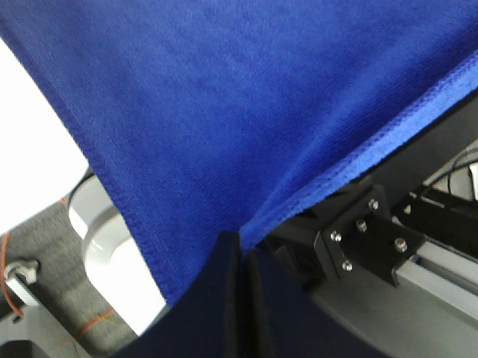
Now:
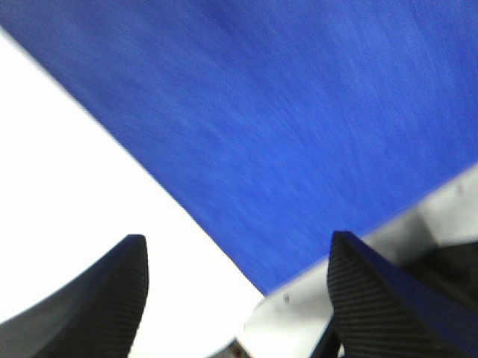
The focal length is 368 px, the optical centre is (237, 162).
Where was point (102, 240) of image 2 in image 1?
out of view
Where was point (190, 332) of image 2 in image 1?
[31, 165]
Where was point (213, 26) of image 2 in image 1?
out of view
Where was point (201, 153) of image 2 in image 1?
out of view
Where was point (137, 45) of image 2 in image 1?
out of view
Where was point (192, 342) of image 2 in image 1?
[35, 182]
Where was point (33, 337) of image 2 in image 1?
on the gripper
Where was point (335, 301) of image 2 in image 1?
on the gripper
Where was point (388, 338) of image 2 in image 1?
on the gripper
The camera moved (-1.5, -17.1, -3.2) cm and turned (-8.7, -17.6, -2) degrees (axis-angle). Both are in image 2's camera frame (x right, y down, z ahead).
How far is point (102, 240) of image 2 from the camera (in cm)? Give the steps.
In image 1: out of view, so can't triangulate
Estimated depth ≈ 24.3 cm
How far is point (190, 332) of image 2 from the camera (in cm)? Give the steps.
In image 1: (31, 165)
Lens distortion: small
Corrected for the turn = (31, 165) rotated by (8.7, 17.6, 2) degrees = (161, 106)
Parallax in y = 106 − 332 = -226 px
Pixels from centre = 106 − 162 = -56 px
Depth = (focal length × move down − pixels from centre × move ahead) / parallax = (368 × (-17.1) − (-56) × (-3.2)) / (-226) = (-6292.8 − 179.2) / (-226) = -6472 / (-226) = 28.6 cm
